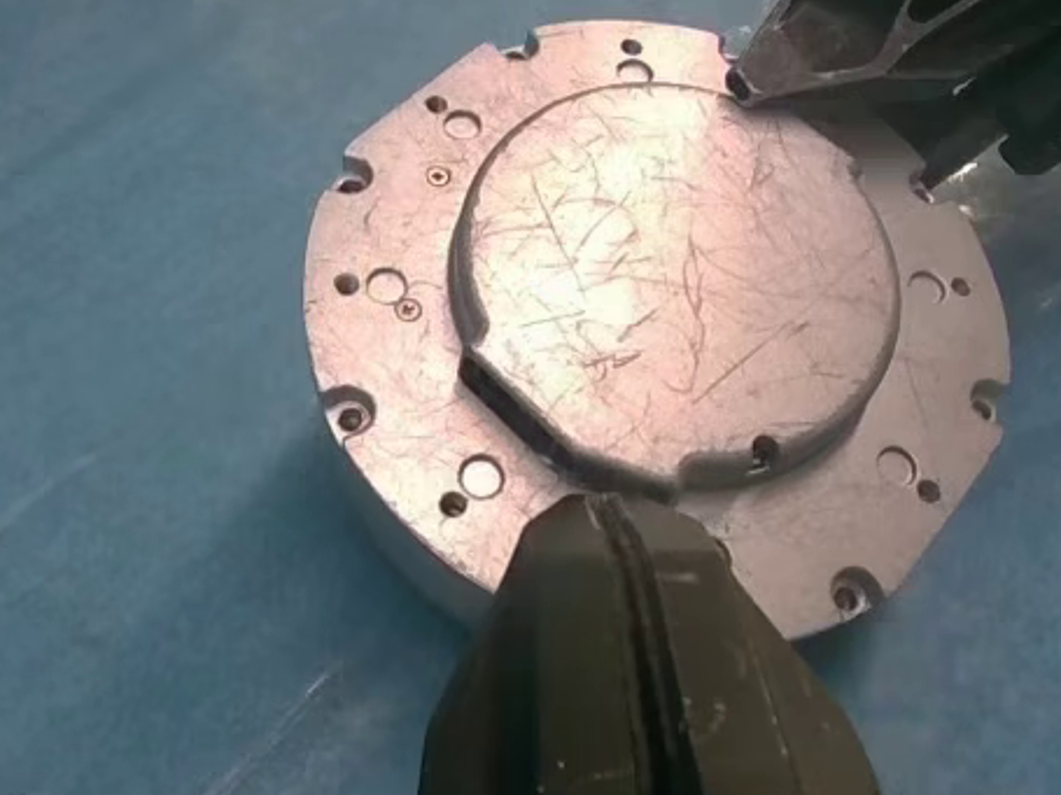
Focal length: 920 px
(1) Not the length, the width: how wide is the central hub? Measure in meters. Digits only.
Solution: 0.059
